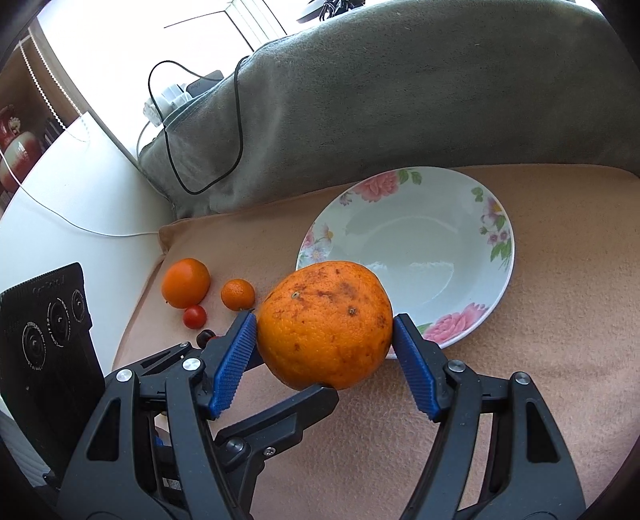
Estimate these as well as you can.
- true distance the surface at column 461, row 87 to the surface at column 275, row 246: 0.265 meters
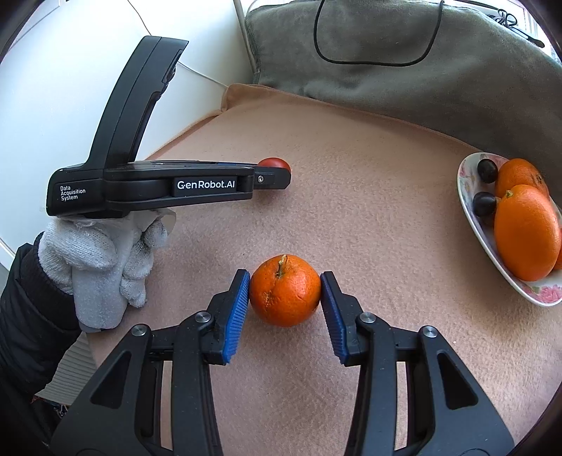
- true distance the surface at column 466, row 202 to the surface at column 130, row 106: 0.236 meters
